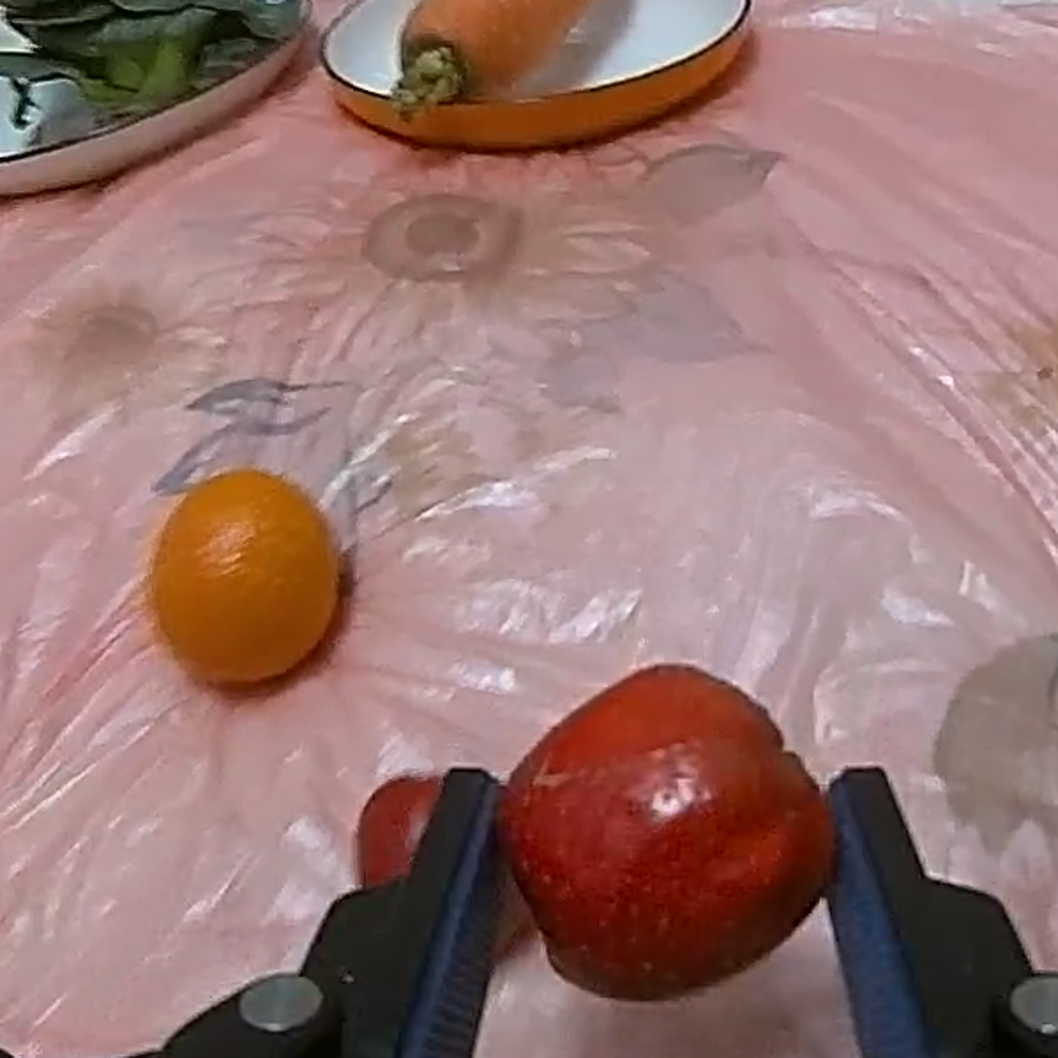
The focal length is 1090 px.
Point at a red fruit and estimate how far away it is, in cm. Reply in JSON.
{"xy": [668, 832], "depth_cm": 9.8}
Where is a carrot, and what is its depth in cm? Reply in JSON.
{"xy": [511, 4], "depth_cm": 35.5}
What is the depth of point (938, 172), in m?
0.33
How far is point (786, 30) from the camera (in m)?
0.41
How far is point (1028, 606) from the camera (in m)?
0.22
